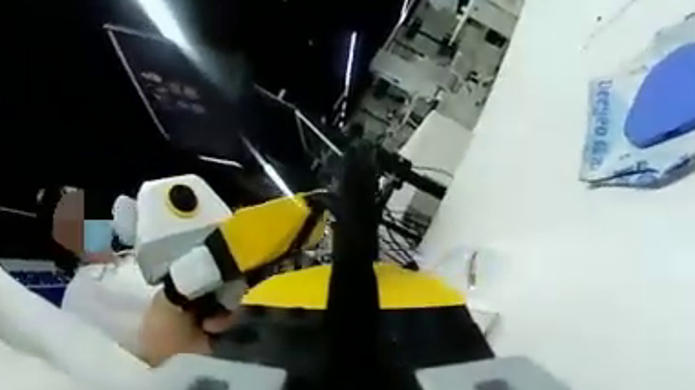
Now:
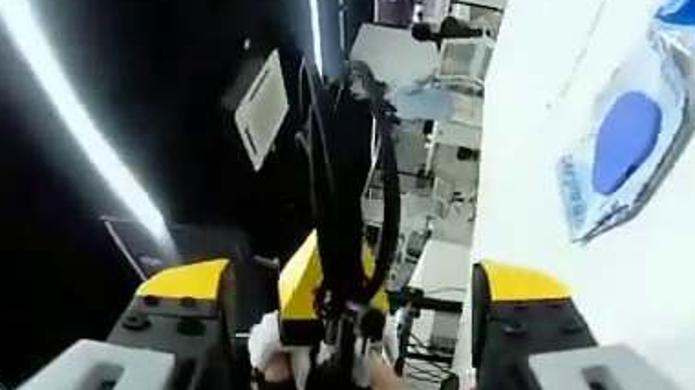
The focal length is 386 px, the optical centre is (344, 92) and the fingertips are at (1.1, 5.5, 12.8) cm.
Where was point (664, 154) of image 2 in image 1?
out of view
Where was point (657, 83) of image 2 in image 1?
out of view
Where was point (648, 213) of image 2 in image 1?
[680, 188]
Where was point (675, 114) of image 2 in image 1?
out of view
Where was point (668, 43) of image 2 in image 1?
out of view
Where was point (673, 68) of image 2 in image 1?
out of view
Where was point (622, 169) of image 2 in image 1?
[664, 128]
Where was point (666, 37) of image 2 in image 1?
out of view
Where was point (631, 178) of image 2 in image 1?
[672, 142]
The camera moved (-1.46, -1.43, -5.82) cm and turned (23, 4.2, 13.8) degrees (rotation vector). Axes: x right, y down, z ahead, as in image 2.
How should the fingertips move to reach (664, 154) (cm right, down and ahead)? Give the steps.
Same point in image 1: out of view, so can't triangulate
Depth ≈ 20.2 cm
Right of the camera ≈ 22.9 cm
Down from the camera ≈ 4.5 cm
Offset = (right, down, depth) - fingertips = (22.9, 4.5, 20.2) - (1.1, 5.5, 12.8) = (21.8, -1.0, 7.4) cm
Between the fingers? no
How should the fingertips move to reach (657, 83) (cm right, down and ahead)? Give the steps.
Same point in image 1: out of view, so can't triangulate
Depth ≈ 22.6 cm
Right of the camera ≈ 24.3 cm
Down from the camera ≈ -0.7 cm
Offset = (right, down, depth) - fingertips = (24.3, -0.7, 22.6) - (1.1, 5.5, 12.8) = (23.2, -6.2, 9.8) cm
Between the fingers? no
